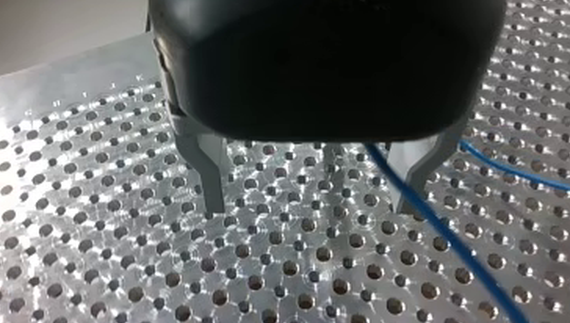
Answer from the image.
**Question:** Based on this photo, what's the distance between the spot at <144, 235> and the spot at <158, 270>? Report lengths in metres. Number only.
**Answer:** 0.024

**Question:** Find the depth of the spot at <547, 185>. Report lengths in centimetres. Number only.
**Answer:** 27.8

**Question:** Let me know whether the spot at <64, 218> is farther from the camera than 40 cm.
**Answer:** nope

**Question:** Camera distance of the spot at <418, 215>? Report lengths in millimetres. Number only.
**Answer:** 272

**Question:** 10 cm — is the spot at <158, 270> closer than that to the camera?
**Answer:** nope

